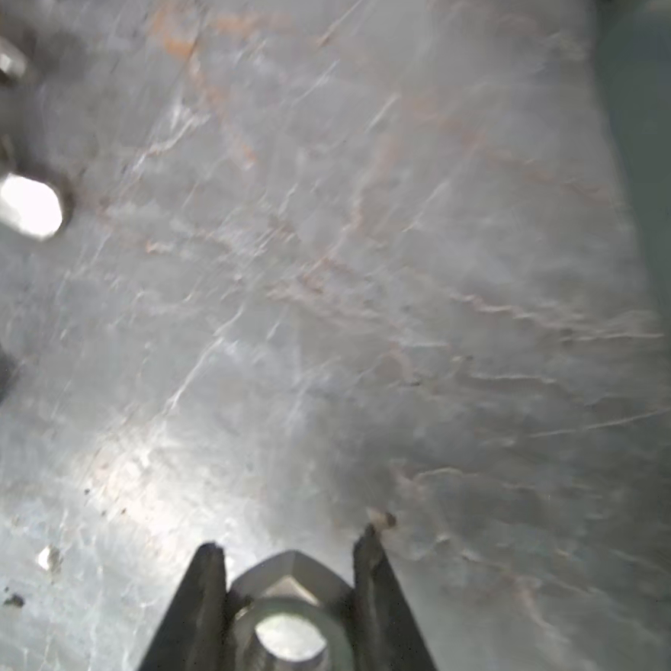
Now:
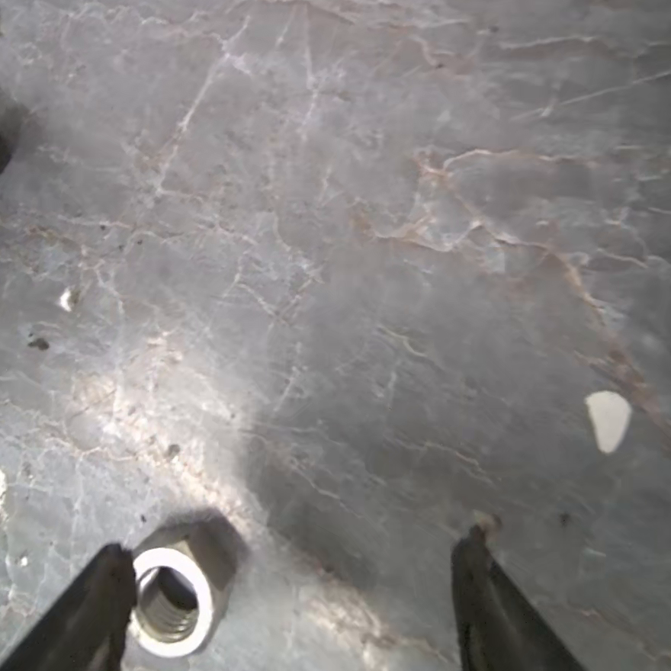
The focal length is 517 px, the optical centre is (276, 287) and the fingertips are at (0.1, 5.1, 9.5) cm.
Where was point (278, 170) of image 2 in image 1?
[262, 459]
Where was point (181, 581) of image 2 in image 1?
out of view
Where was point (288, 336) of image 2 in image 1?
[259, 622]
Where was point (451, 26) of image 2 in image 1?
[429, 348]
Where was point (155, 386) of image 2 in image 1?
[130, 656]
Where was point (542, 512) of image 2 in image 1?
out of view
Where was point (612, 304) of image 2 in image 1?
[559, 628]
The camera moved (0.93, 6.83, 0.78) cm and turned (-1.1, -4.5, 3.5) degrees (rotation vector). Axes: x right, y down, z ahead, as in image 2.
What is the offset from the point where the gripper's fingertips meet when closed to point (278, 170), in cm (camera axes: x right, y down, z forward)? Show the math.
In image 1: (262, 459)
Lens distortion: small
With the camera's turn undone = (262, 459) rotated by (1.1, 4.5, -3.5) degrees = (313, 448)
Shift in y = 448 - 170 = 278 px
Pixels from centre = 448 - 287 = 161 px
Depth = (focal length * move down - pixels from centre * move ahead) / shift = (517 * 6.83 - 161 * 0.78) / 278 = (3531.11 - 125.58) / 278 = 3405.53 / 278 = 12.3 cm
Right of the camera ≈ 0.0 cm
Down from the camera ≈ -2.6 cm
From the fingertips = (right, down, depth) - fingertips = (0.0, -2.6, 12.3) - (0.1, 5.1, 9.5) = (-0.1, -7.7, 2.8) cm
Between the fingers? no
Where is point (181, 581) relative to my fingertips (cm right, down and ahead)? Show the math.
In image 1: out of view, so can't triangulate
Depth ≈ 13.2 cm
Right of the camera ≈ -2.4 cm
Down from the camera ≈ 7.0 cm
From the fingertips = (right, down, depth) - fingertips = (-2.4, 7.0, 13.2) - (0.1, 5.1, 9.5) = (-2.5, 1.9, 3.7) cm
Between the fingers? no
